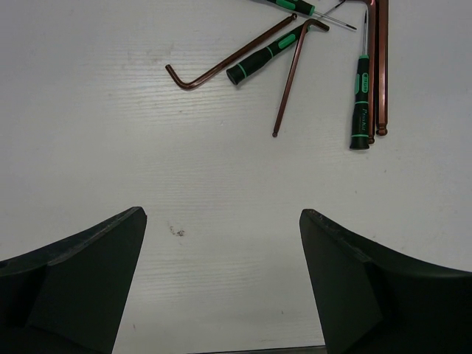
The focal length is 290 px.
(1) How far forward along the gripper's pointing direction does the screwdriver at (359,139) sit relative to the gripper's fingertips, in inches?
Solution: 5.5 in
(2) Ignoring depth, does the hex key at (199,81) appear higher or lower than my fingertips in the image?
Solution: higher
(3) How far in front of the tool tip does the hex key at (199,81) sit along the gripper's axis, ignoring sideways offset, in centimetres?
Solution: 19.0 cm
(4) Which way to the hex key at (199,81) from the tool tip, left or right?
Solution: left
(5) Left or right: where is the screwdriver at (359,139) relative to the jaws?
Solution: right
